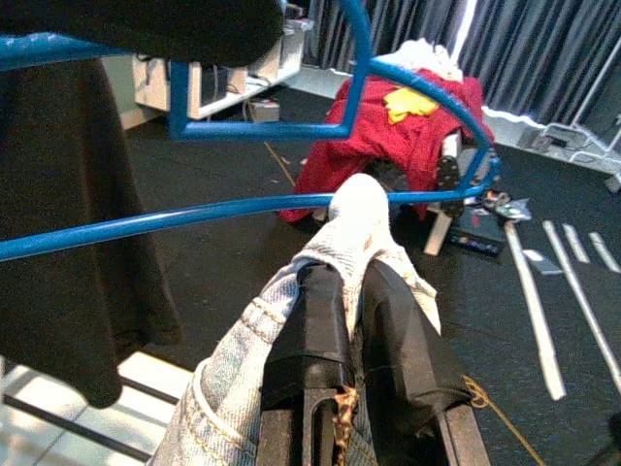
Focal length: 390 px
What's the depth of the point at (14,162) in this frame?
approximately 31.2 cm
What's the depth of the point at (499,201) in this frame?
approximately 169.1 cm
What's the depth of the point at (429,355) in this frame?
approximately 6.8 cm
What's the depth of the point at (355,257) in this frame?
approximately 9.3 cm
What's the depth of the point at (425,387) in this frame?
approximately 6.2 cm
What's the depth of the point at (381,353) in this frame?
approximately 7.0 cm
